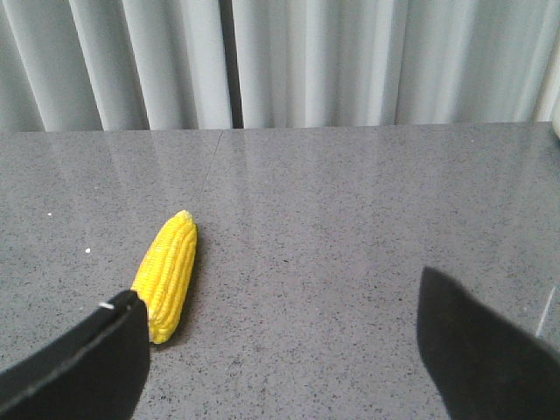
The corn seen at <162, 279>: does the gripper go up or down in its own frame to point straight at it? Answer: Move down.
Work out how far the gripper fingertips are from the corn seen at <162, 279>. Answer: Something like 0.30 m.
